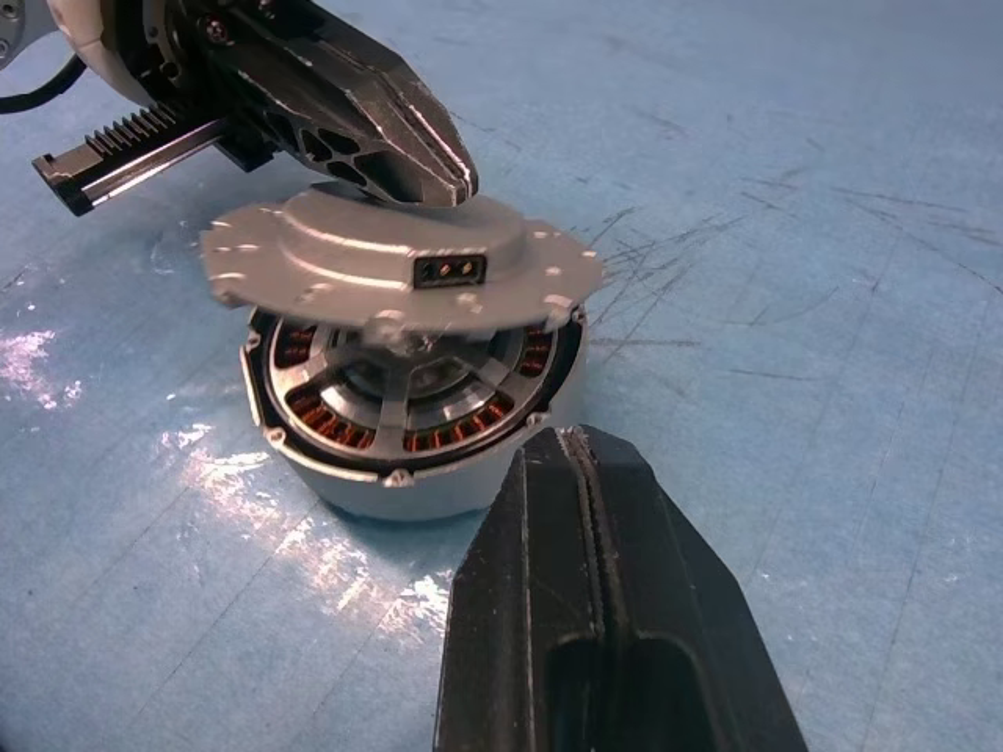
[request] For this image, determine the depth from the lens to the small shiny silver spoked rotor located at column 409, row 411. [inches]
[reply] It's 6in away.
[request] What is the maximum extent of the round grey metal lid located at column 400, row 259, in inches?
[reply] Best guess, 3in.
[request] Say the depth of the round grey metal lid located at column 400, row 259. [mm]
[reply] It's roughly 126mm from the lens.
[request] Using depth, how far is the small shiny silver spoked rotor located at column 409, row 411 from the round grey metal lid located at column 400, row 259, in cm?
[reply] Straight line: 4cm.
